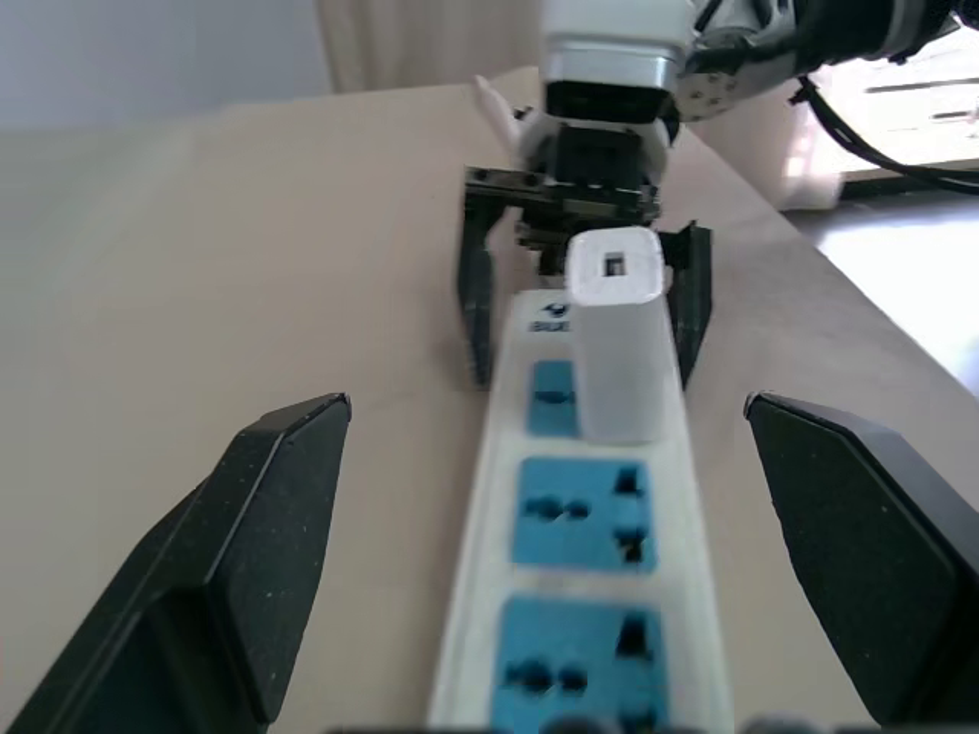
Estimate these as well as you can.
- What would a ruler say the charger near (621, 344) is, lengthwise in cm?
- approximately 5.8cm
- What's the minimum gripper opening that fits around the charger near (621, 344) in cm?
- approximately 2.4cm
